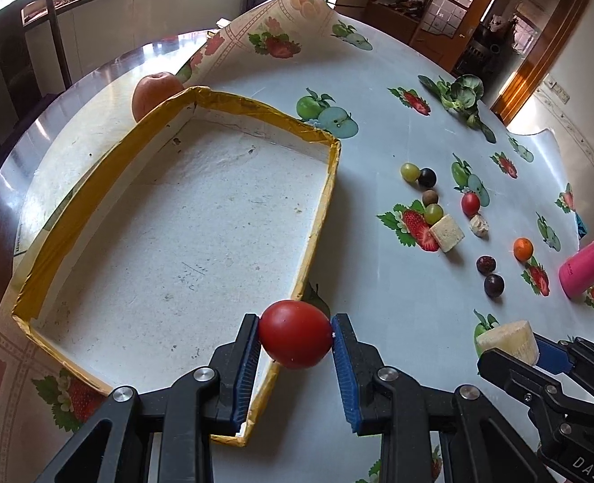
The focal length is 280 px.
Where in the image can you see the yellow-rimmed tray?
[313,230]

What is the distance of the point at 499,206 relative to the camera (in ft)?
1.26

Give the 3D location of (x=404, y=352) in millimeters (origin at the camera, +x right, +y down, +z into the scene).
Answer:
(95, 97, 217)

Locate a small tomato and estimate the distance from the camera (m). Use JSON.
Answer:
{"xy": [470, 204], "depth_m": 0.333}

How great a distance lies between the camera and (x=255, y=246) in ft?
0.77

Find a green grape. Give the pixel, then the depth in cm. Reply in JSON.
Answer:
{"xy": [409, 171], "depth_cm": 33.0}

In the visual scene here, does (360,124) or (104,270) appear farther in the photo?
(360,124)

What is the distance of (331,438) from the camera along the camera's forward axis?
0.543ft

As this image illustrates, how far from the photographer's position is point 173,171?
253mm

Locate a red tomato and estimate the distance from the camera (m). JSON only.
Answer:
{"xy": [295, 334], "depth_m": 0.105}

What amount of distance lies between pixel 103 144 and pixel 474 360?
0.53m

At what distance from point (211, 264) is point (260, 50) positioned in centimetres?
36.9

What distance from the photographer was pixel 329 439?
0.542 feet

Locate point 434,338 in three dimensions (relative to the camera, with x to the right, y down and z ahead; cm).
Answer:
(13.2, 9.2, 23.0)

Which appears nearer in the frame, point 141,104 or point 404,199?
point 141,104

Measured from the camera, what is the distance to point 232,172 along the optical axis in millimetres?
273

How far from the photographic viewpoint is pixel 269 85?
0.36 metres

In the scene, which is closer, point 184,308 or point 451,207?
point 184,308

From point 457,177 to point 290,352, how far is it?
40.2 centimetres

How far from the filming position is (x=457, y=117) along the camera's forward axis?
46.4cm

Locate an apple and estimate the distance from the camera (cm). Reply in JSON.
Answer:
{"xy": [154, 90], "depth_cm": 24.5}

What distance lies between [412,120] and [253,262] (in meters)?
0.35

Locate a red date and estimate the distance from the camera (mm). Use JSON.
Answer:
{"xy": [486, 265], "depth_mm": 285}
